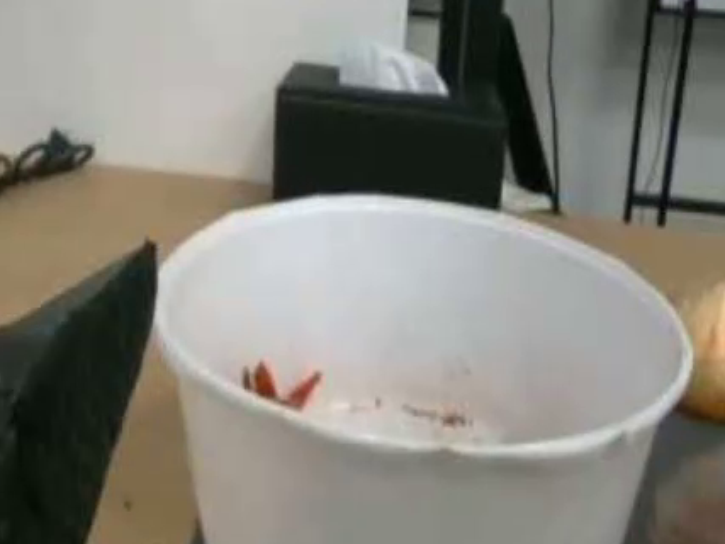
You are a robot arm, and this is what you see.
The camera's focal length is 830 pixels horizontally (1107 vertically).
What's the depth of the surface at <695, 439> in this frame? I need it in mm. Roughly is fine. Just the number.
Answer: 476
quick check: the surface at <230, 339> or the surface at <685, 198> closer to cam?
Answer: surface at <230, 339>
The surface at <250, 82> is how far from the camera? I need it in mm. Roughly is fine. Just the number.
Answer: 835
